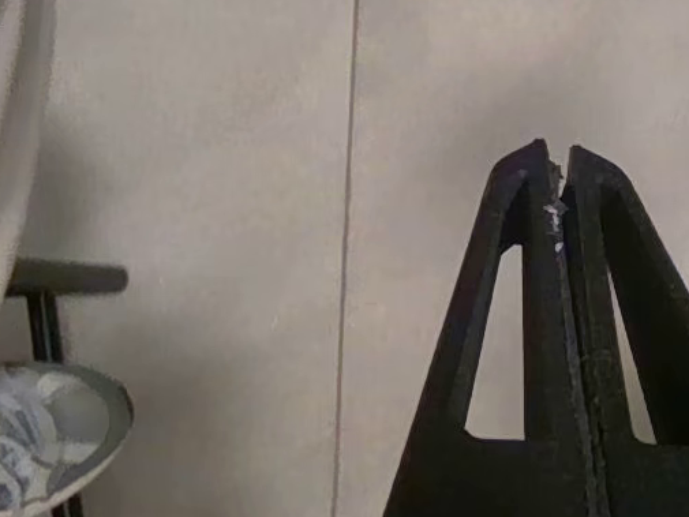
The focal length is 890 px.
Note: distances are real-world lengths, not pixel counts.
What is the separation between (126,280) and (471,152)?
0.333m

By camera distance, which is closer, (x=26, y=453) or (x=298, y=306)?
(x=26, y=453)

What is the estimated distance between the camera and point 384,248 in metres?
0.809

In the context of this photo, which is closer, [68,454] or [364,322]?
[68,454]

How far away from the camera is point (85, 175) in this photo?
86.6cm

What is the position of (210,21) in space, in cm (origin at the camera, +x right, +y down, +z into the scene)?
(-12.4, -22.9, 86.7)

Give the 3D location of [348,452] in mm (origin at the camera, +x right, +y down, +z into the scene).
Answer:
(7, 166, 790)

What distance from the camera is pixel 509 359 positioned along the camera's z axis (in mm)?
760

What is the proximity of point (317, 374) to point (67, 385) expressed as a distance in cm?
21.9

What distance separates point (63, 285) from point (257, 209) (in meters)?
0.181

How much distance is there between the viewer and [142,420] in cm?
82.4

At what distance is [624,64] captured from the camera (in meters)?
0.790

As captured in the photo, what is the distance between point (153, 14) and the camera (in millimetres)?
878

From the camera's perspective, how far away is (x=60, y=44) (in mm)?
888

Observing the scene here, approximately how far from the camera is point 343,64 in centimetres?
83.9

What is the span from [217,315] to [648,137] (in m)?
0.422

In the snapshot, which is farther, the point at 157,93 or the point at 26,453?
the point at 157,93
